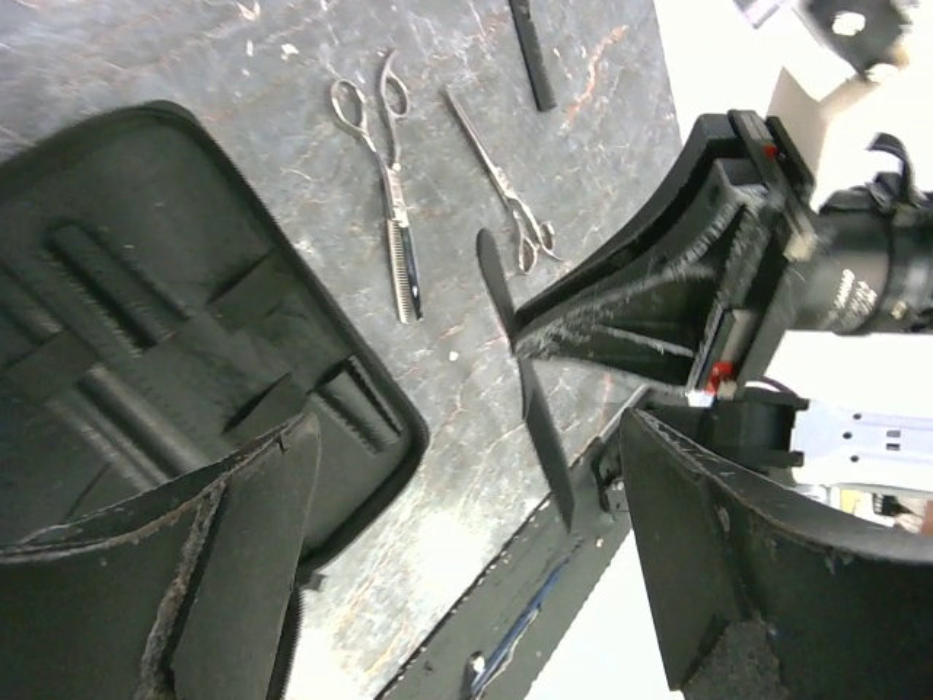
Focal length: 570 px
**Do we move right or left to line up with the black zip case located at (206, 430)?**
left

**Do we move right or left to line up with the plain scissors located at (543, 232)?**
right

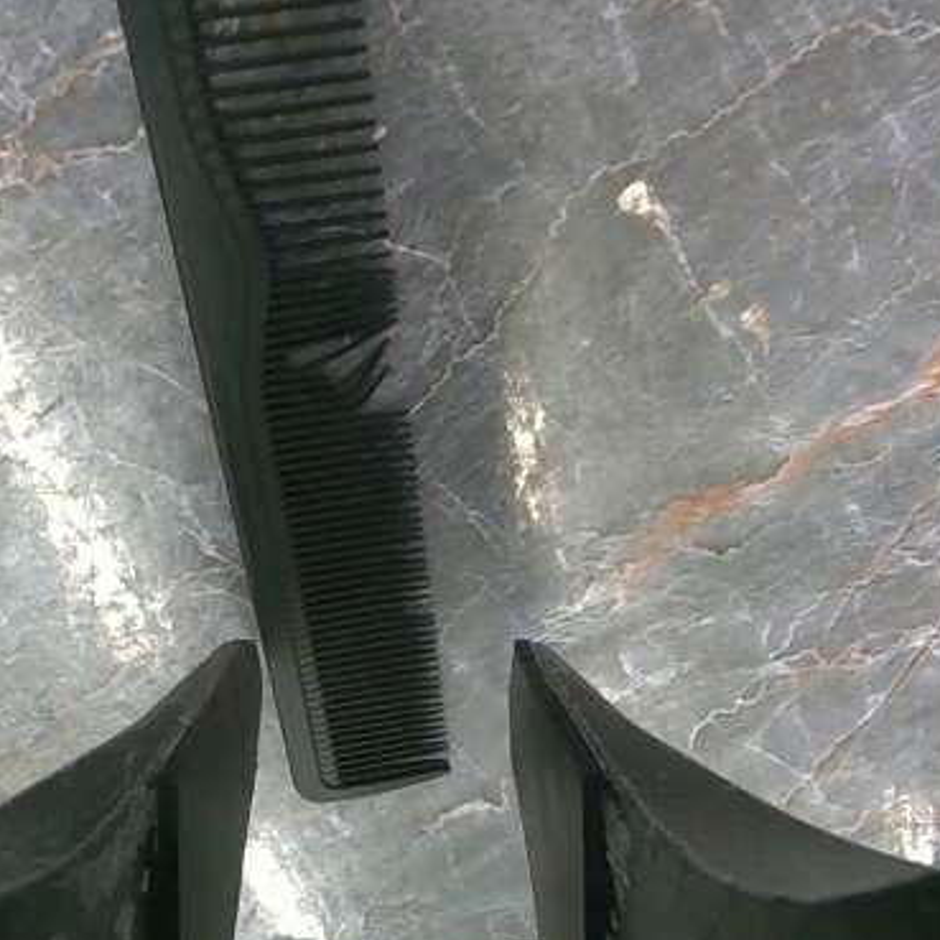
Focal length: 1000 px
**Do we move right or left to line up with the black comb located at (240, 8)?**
left

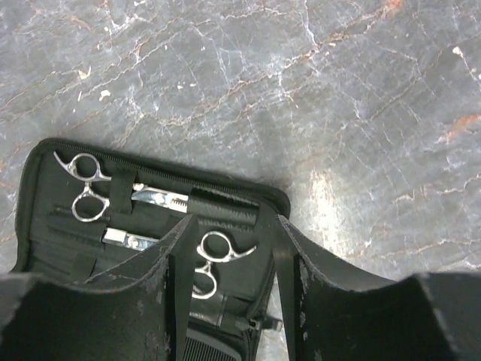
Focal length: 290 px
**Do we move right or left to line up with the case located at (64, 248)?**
left

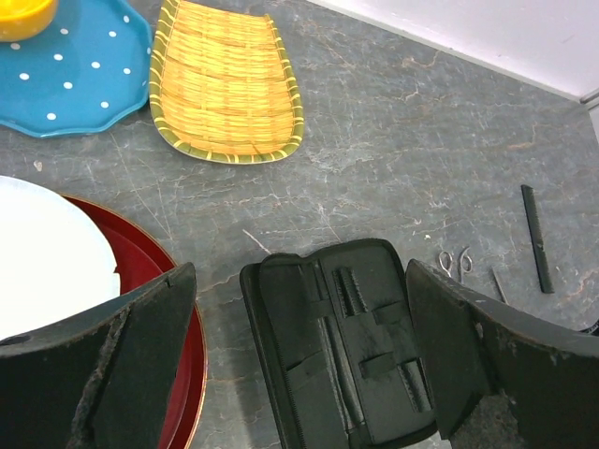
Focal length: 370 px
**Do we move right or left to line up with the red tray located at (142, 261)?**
left

